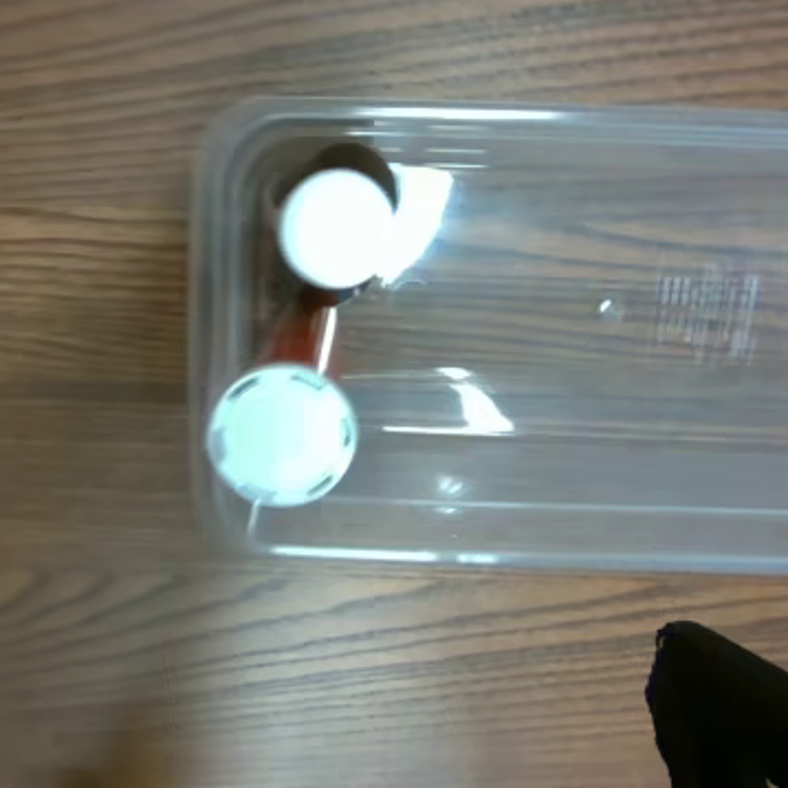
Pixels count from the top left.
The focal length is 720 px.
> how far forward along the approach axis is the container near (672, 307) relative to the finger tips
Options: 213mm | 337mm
213mm
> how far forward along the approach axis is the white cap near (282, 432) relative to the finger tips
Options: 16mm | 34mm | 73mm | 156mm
73mm
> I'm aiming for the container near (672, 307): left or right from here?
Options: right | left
right
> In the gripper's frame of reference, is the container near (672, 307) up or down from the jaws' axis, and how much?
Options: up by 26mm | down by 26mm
down by 26mm
